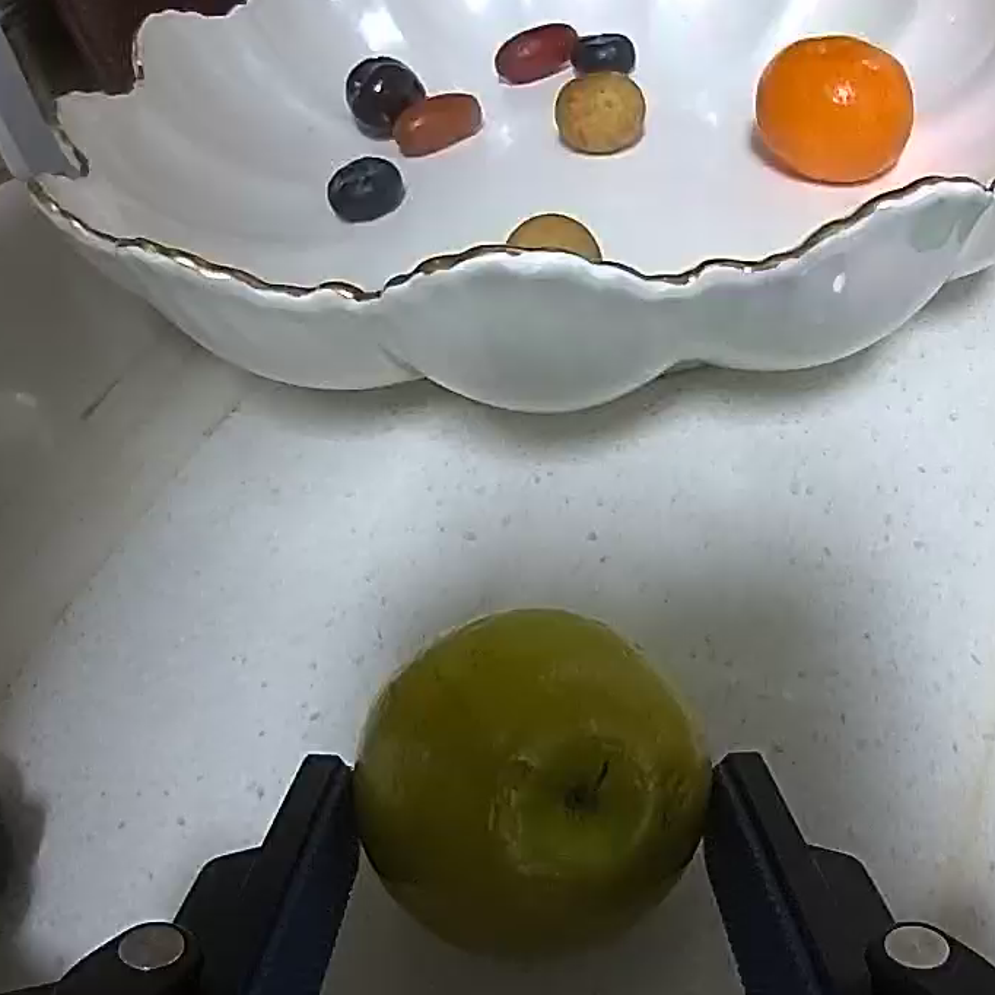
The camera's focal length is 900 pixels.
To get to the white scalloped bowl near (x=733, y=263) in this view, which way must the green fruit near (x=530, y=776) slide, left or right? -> Right
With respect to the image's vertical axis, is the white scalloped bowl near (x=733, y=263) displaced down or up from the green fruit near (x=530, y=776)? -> Up
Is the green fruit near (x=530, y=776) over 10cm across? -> No
